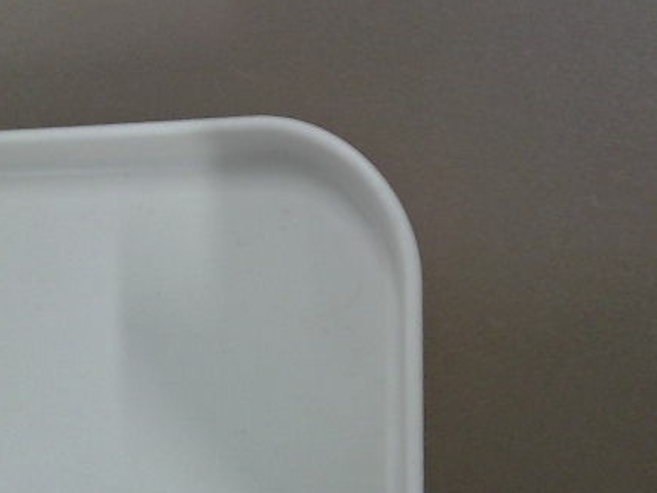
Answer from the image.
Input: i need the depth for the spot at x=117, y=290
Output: ~0.210 meters.
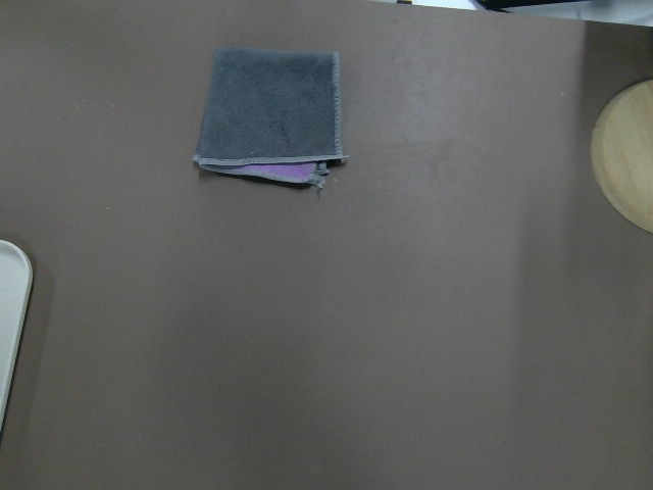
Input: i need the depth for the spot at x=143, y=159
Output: ~0.445 meters.
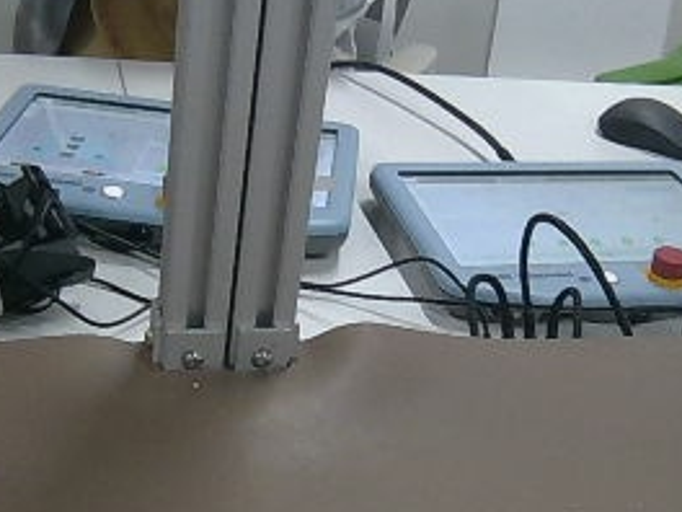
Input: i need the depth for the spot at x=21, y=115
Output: ~1.005 meters.
